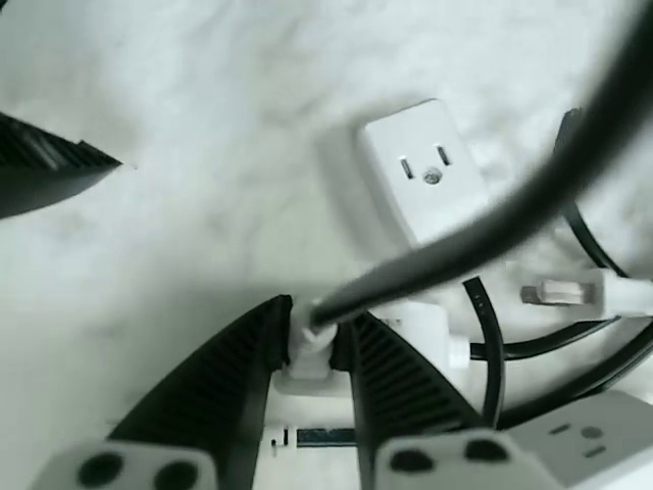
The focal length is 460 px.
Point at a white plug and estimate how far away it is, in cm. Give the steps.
Position in the image: (427, 186)
Edges: (372, 194), (467, 151)
Size in the image = √((467 - 372)² + (194 - 151)²) = 104 px
Physical size ≈ 3.3 cm
Distance = focal length · physical size / size in the image = 460 · 3.3 / 104 = 14.6 cm
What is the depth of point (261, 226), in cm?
13.8
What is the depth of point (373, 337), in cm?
11.4
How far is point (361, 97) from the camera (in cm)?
14.6
